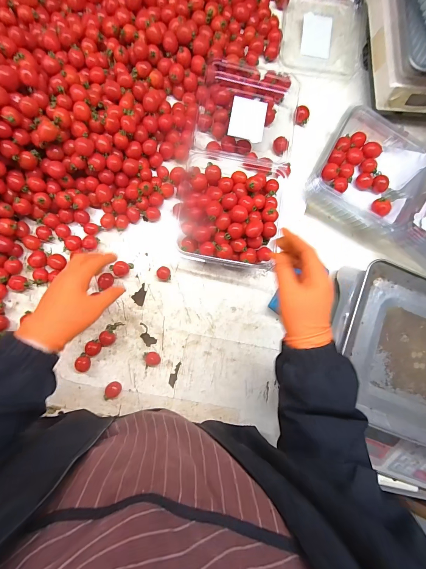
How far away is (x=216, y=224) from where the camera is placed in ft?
1.439

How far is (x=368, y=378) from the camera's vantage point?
0.414m

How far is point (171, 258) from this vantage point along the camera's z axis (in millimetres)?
497

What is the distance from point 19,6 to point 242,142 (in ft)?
1.399

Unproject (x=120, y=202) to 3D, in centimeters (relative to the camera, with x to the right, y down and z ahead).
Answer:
(-15.5, -13.7, 46.9)

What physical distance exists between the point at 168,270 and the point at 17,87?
1.094 feet

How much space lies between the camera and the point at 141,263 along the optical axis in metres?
0.491

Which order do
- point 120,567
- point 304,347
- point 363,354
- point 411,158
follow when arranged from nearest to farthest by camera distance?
1. point 120,567
2. point 304,347
3. point 363,354
4. point 411,158

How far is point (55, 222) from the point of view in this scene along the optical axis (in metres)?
0.463

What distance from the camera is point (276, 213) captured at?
1.472 feet

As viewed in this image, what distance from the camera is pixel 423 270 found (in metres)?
0.513

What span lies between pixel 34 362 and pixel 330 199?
0.502 metres

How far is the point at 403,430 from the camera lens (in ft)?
1.332

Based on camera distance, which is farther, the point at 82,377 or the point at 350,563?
the point at 82,377

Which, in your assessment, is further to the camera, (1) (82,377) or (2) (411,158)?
(2) (411,158)

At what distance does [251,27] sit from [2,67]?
1.459 ft

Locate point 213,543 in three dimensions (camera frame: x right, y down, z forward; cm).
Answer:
(0.1, 15.8, 17.1)

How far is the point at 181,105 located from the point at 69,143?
210 mm

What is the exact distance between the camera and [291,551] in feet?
0.578

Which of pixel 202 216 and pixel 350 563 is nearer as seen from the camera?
pixel 350 563

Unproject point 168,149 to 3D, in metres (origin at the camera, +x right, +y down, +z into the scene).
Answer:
(-0.078, -0.238, 0.493)

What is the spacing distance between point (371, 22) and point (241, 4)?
255mm

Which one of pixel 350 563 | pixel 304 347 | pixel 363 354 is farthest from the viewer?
pixel 363 354
